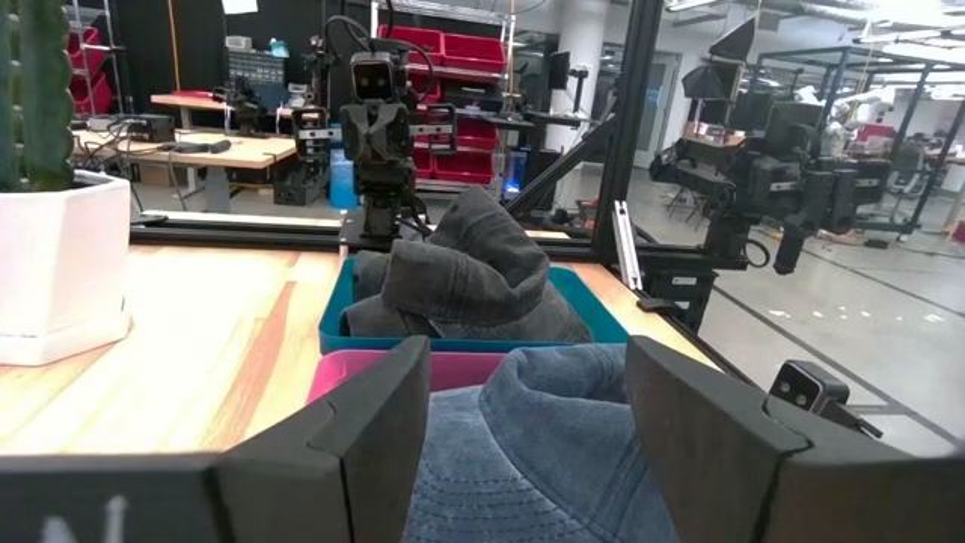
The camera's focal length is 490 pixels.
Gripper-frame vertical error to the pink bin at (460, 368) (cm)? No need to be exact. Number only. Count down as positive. 13
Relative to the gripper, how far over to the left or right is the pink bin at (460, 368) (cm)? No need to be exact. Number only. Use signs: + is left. 3
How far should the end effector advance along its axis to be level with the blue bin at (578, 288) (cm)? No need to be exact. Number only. 40
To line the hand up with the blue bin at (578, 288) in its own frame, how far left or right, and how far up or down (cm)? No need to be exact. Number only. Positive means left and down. [-9, 14]
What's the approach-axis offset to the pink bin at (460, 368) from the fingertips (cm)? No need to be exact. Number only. 22
